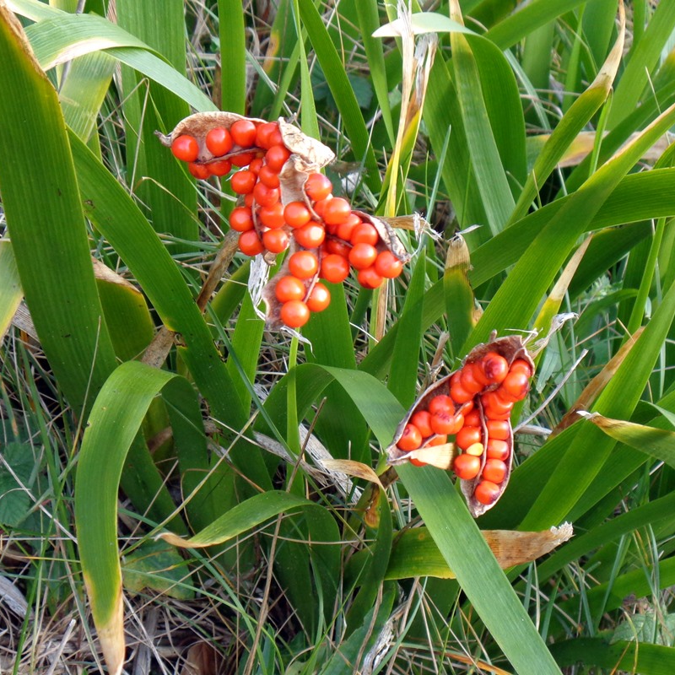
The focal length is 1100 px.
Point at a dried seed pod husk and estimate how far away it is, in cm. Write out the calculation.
Position in the image: (442, 389)
Endpoints: (472, 516), (494, 334)
Apparent size = sqrt((494 - 472)^2 + (516 - 334)^2) = 183 px
Physical size: about 4.8 cm
Distance from the camera = focal length * physical size / apparent size = 1100 * 4.8 / 183 = 28.9 cm
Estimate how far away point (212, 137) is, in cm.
28.9
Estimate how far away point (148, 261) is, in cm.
35.7
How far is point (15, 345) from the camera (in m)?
0.451
